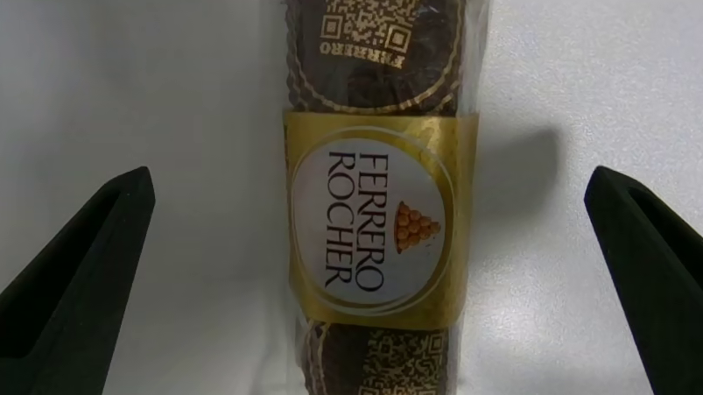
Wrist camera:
(1) Distance from the surface at column 228, row 71 to the surface at column 693, row 112?
A: 115 millimeters
B: 29 millimeters
C: 58 millimeters
D: 15 millimeters
Solution: A: 115 millimeters
(2) Now find how far the surface at column 85, row 75 is from the surface at column 425, row 313.
A: 97 millimeters
B: 45 millimeters
C: 210 millimeters
Solution: A: 97 millimeters
(3) Give the 3D distance separating the surface at column 202, row 270 and the surface at column 170, row 158.
A: 46 millimeters
B: 19 millimeters
C: 30 millimeters
Solution: C: 30 millimeters
(4) Is the gap between the camera and the surface at column 228, row 71 smaller than 60 millimeters?
A: Yes
B: No
Solution: B: No
(5) camera to the surface at column 693, row 112 distance pls
A: 145 millimeters
B: 547 millimeters
C: 281 millimeters
D: 1062 millimeters
Solution: A: 145 millimeters
(6) Quick one: depth of the surface at column 425, row 313?
A: 57 millimeters
B: 114 millimeters
Solution: B: 114 millimeters
(7) What is the depth value of the surface at column 85, row 75?
A: 134 millimeters
B: 589 millimeters
C: 281 millimeters
D: 1235 millimeters
Solution: A: 134 millimeters
